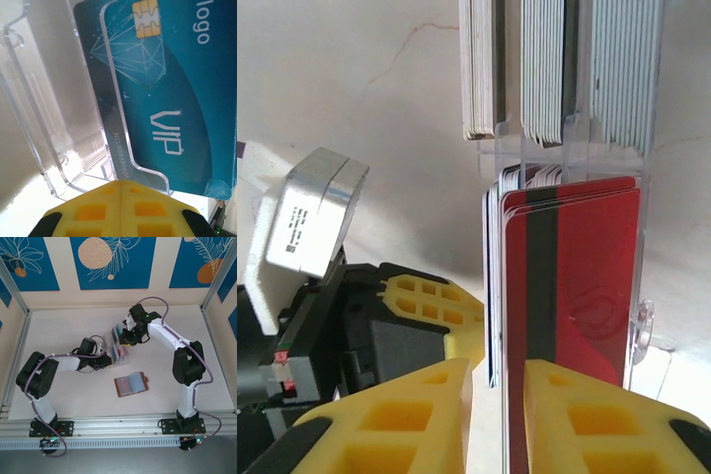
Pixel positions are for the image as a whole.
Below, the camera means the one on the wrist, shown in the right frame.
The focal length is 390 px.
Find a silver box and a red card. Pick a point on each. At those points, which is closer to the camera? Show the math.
Silver box: at (292, 232), depth ~ 14.3 cm
Red card: at (593, 277), depth ~ 10.6 cm
Comparison: 10.6 < 14.3
Answer: red card
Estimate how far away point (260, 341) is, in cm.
16.9
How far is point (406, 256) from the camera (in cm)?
28.6
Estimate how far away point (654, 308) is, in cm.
19.5
